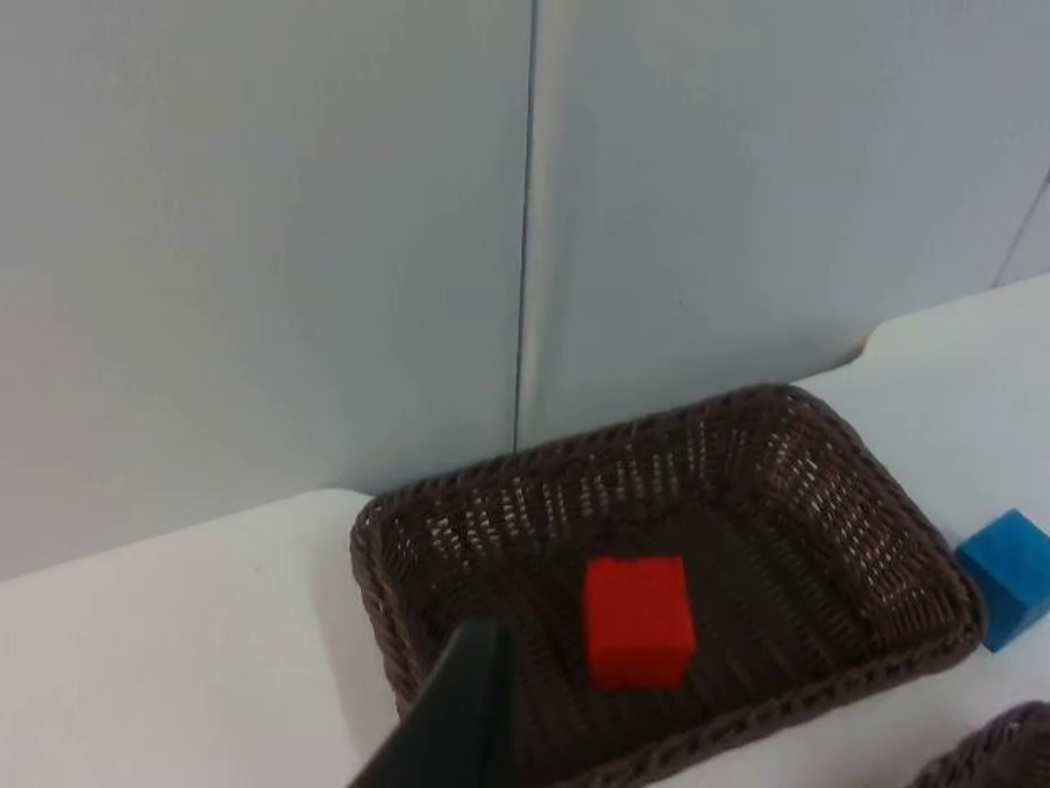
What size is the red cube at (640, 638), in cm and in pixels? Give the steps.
Real size ~ 6.4 cm
Edge pixels: (639, 561), (641, 687)
Size in pixels = sqrt((641 - 639)**2 + (687 - 561)**2) = 126 px
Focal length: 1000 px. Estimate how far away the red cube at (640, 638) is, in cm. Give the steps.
Depth = focal length * real size / size in pixels = 1000 * 6.4 / 126 = 50.8 cm
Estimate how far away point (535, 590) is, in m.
0.56
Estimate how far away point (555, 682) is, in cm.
52.7
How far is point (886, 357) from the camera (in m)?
0.73
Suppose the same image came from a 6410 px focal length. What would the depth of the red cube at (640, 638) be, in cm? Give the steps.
Depth = focal length * real size / size in pixels = 6410 * 6.4 / 126 = 325.6 cm
